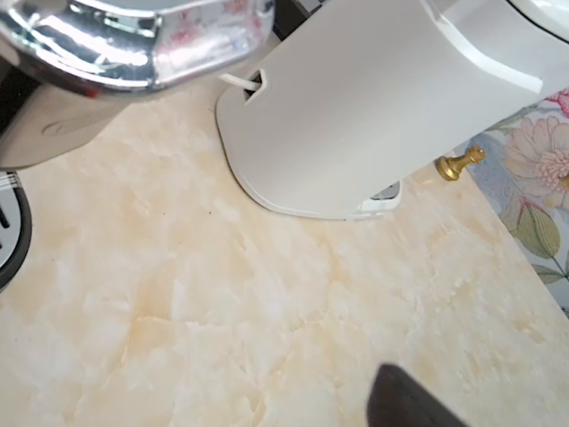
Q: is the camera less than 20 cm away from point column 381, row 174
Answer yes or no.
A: No.
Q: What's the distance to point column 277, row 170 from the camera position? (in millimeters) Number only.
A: 419
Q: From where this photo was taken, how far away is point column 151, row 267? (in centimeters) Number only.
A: 34.2
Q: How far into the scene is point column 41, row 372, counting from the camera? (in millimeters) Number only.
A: 266
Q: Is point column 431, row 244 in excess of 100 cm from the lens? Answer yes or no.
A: No.
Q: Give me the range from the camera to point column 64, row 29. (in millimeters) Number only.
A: 79
